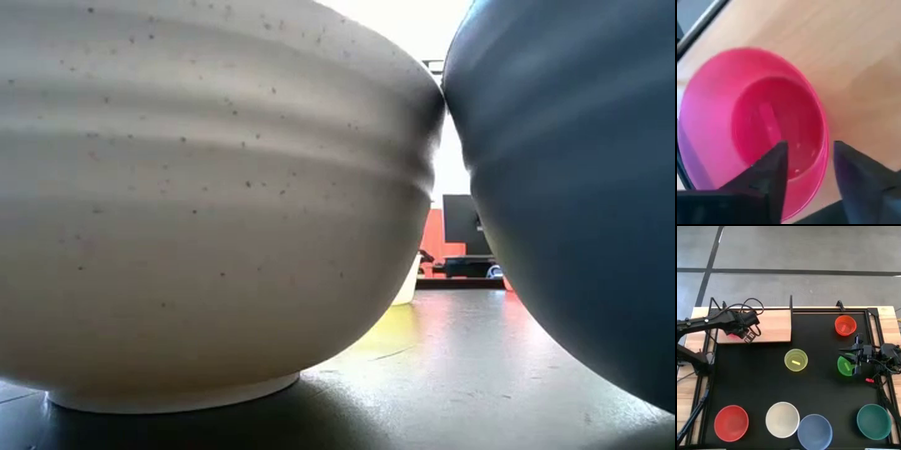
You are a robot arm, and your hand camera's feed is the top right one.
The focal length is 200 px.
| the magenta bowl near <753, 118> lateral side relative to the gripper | Left |
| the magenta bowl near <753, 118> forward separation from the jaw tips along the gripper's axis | 8 centimetres |
